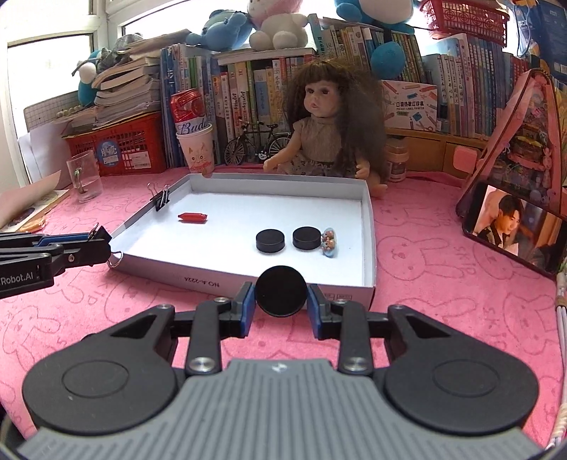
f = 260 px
Prompt: Please compare point (276,203) and point (261,46) and say which is nearer to the camera.
Response: point (276,203)

Prompt: What's the camera depth reading for point (206,344) (centimetres)?
Response: roughly 6.5 cm

Prompt: Is point (364,271) less than 10 cm from the camera? (Y/N)
Response: N

Prompt: Give me the direct distance from point (206,344) to point (261,46). (Unit: centimetres)
Response: roughly 59.2 cm

Prompt: Distance of point (415,90) from the lens (centimetres)?
Response: roughly 41.5 cm

Prompt: Can you tell me whether point (128,174) or point (415,180) is closer to the camera?
Response: point (415,180)

Prompt: How far apart are point (364,271) and point (276,203) in real space, point to point (centimetres)?
Response: roughly 18.5 cm

